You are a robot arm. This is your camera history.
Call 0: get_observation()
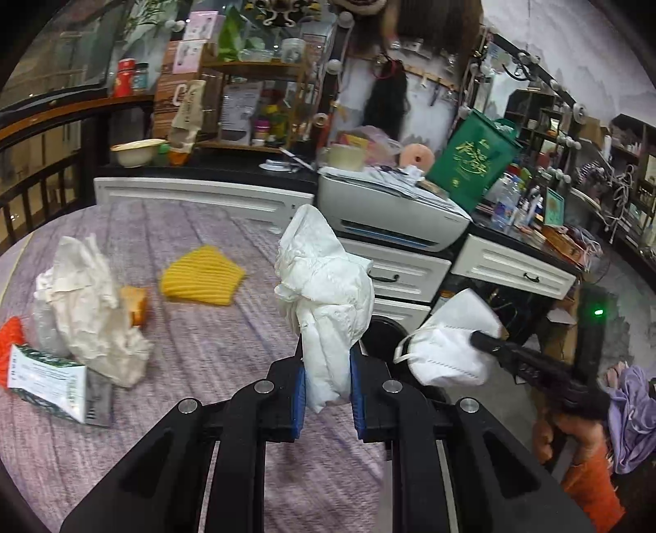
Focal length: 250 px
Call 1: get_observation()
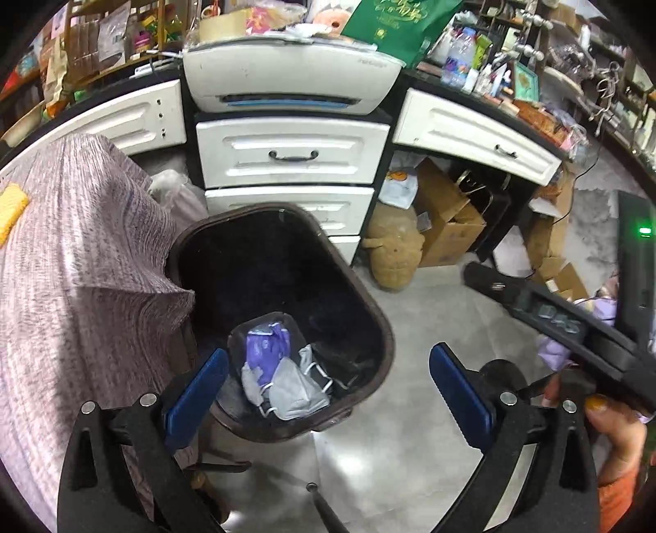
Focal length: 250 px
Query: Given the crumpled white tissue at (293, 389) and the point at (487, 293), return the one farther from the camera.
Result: the crumpled white tissue at (293, 389)
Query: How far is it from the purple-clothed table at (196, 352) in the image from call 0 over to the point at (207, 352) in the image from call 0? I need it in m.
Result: approx. 0.011 m
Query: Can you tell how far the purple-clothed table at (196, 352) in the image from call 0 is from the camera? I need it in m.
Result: approx. 0.205 m
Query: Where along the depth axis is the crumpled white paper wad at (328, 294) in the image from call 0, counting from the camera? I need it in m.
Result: approx. 0.105 m
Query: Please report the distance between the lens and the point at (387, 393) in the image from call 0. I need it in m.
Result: approx. 0.072 m
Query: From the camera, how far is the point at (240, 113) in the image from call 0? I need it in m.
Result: approx. 0.654 m
